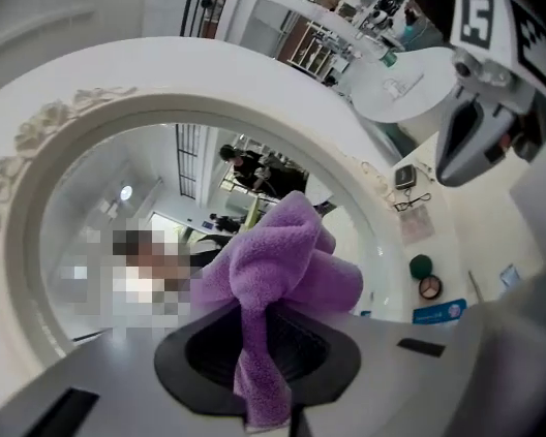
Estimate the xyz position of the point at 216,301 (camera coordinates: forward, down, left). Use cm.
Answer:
(8.8, 5.3, 3.5)

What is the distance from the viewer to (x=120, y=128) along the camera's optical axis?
0.567ft

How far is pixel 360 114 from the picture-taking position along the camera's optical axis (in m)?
0.926

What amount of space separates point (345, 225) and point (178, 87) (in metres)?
0.723

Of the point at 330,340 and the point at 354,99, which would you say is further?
the point at 354,99

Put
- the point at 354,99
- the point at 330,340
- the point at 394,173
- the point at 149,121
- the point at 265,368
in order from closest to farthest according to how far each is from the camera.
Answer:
the point at 330,340 → the point at 265,368 → the point at 149,121 → the point at 394,173 → the point at 354,99

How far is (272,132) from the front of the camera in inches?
11.53

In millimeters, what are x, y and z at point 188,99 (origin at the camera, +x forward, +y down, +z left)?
(212, -213, 141)

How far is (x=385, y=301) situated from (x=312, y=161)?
305 millimetres

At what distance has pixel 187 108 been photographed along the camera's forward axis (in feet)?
0.741

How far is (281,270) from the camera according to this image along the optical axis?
0.095 meters

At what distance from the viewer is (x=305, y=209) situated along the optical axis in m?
0.105

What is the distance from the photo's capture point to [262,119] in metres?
0.272

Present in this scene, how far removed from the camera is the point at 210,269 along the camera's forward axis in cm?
9.4

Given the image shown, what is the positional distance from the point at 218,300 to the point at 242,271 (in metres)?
0.026

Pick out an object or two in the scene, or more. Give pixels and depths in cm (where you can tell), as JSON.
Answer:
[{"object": "cloth", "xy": [279, 268], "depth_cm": 9.5}, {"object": "glass", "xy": [130, 219]}]

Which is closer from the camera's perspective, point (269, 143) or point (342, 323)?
point (342, 323)

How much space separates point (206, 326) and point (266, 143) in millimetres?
332
